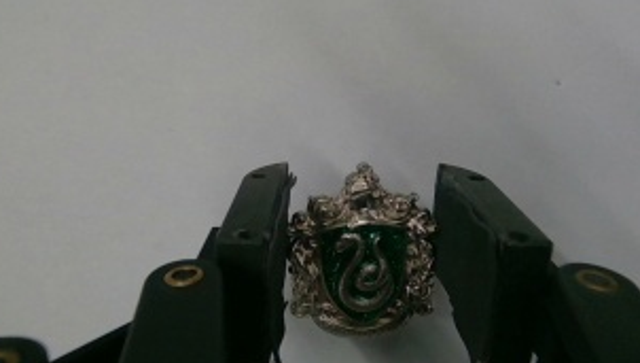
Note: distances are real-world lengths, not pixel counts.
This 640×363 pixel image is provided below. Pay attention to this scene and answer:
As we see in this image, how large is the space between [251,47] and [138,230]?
0.210 feet

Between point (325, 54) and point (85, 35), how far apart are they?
8.0 centimetres

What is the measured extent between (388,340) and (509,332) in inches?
2.00

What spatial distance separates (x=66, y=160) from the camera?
0.452ft

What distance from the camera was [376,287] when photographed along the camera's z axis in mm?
88

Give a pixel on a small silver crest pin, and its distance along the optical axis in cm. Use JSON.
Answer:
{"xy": [359, 255], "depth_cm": 8.8}

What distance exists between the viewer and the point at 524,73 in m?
0.132

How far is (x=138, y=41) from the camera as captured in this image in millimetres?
146

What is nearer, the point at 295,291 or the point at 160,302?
the point at 160,302

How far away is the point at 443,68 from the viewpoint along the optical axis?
0.441 feet

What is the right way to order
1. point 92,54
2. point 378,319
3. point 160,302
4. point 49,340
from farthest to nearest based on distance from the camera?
point 92,54 → point 49,340 → point 378,319 → point 160,302

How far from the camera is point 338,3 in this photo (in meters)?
0.144

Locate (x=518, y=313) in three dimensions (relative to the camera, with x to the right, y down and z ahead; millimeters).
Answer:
(30, 20, 70)

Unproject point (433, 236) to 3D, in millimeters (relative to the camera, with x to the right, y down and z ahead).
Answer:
(22, 11, 90)

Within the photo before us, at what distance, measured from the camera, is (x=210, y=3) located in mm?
148

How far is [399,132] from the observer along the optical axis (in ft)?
0.429

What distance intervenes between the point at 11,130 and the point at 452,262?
0.450 feet

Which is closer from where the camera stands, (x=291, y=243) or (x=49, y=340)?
(x=291, y=243)
